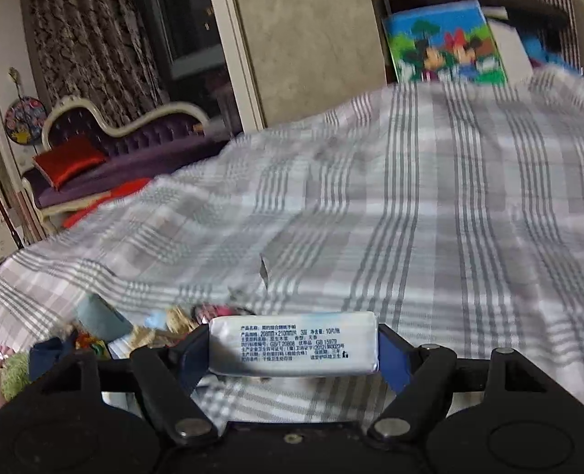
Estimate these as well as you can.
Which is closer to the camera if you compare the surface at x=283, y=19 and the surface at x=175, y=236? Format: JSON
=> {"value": "surface at x=175, y=236"}
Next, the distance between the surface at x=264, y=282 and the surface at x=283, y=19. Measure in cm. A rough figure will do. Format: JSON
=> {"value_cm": 65}
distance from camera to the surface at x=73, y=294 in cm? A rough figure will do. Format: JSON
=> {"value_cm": 37}
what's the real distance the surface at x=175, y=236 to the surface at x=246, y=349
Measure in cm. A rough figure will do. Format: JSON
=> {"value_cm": 38}
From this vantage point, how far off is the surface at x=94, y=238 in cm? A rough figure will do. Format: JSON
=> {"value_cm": 47}
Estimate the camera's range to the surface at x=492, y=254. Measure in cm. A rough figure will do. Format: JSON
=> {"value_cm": 29}
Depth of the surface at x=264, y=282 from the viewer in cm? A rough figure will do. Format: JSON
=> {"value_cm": 32}
